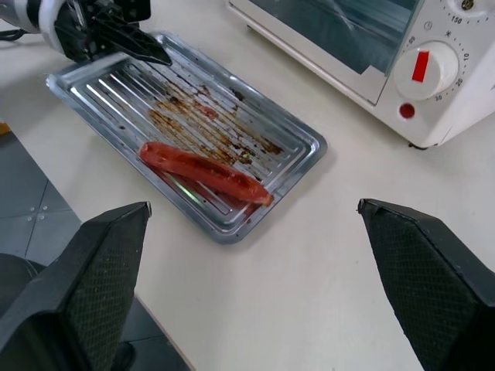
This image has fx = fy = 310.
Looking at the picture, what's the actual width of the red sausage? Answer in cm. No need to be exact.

2

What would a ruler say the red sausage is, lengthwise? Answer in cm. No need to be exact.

13

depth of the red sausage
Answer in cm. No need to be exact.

26

